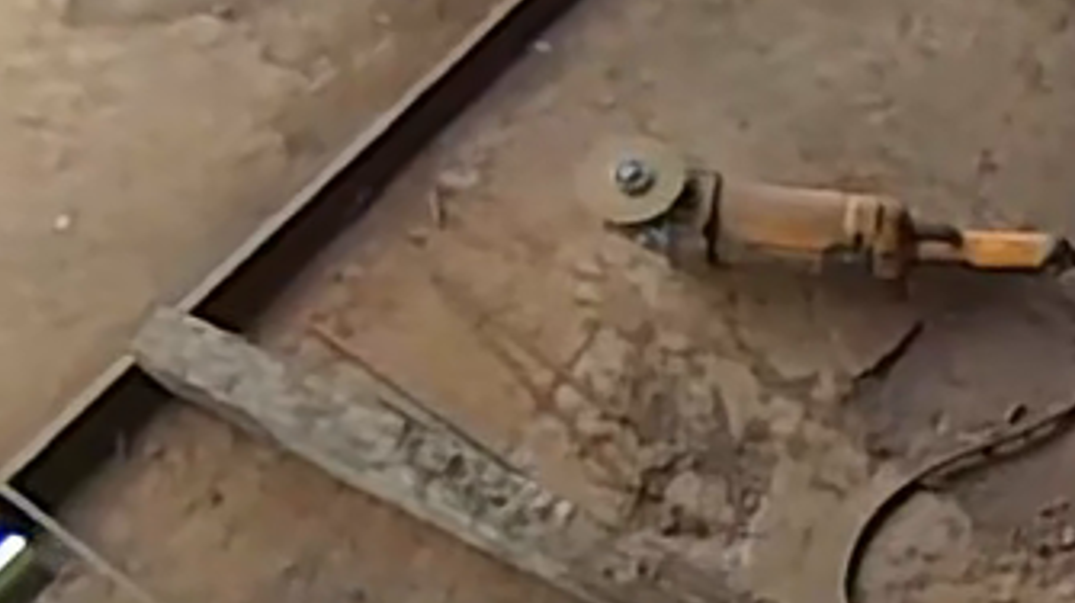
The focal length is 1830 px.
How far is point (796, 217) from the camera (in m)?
1.421
